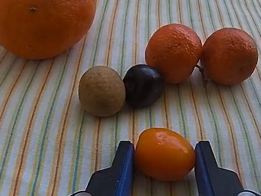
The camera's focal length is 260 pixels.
check: width of the small orange kumquat seen at (164, 154) < 2 inches? (Y/N)
Y
In this picture, how far from the camera is the small orange kumquat seen at (164, 154)? In inches, please. Answer in a sentence.
In this image, the depth of the small orange kumquat seen at (164, 154) is roughly 4.2 inches.
Estimate depth: the brown longan seen at (102, 90). In inches, please. Answer in a sentence.
In this image, the depth of the brown longan seen at (102, 90) is roughly 4.9 inches.
